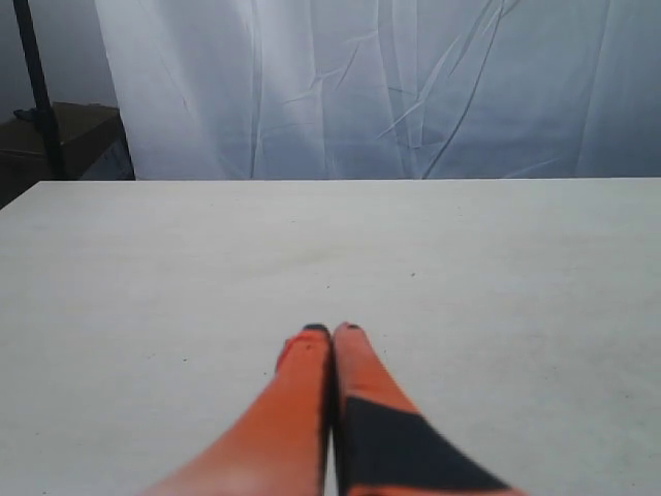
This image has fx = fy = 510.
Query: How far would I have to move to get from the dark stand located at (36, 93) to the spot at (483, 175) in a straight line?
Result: Approximately 68.9cm
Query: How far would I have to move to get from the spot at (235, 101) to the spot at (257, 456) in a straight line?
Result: Approximately 74.7cm
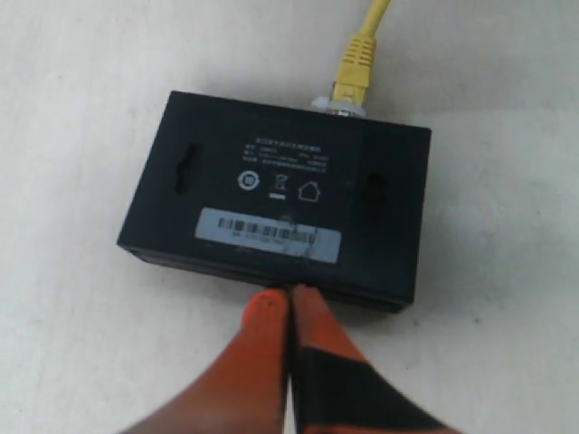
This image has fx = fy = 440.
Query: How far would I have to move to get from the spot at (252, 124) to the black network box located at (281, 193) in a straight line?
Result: Approximately 2.5cm
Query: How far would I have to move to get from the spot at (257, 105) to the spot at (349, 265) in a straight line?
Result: Approximately 5.6cm
